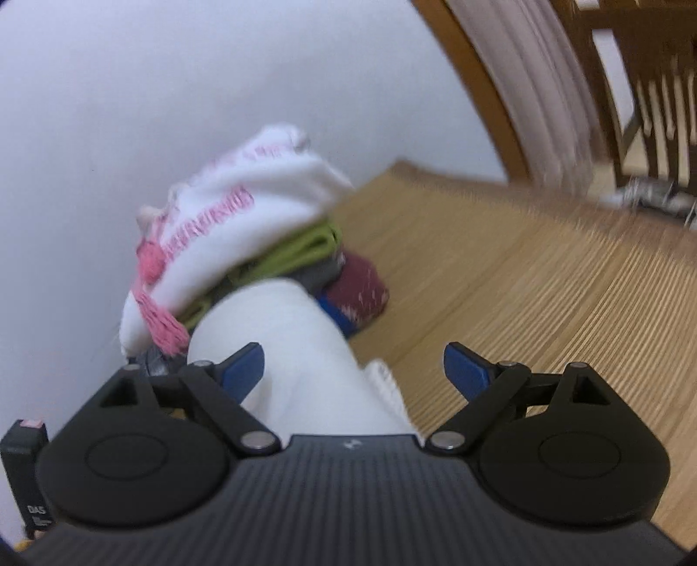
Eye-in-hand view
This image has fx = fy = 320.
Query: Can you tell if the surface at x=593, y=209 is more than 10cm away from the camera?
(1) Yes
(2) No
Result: (1) Yes
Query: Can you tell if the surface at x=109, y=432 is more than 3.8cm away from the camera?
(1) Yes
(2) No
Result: (1) Yes
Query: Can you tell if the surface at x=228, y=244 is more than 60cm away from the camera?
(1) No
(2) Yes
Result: (1) No
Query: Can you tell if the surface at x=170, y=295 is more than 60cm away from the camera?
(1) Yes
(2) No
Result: (2) No
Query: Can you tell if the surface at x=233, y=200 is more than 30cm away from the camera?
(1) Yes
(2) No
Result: (2) No
